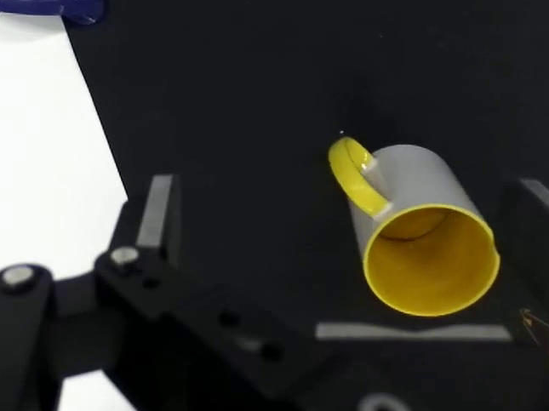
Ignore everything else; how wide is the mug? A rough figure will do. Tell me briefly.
7 cm

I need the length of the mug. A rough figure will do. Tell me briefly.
Estimated 12 cm.

